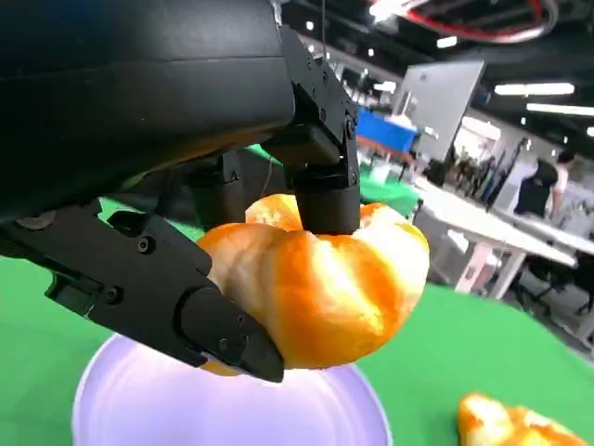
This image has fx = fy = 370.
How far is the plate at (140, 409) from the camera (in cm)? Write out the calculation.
True size ≈ 19.3 cm
Edge pixels: (77, 390), (373, 390)
Size in pixels = 373 - 77 = 296 px
Distance from the camera = focal length * true size / size in pixels = 370 * 19.3 / 296 = 24.1 cm
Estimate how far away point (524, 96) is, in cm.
486.5
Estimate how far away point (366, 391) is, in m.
0.272
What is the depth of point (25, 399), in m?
0.209
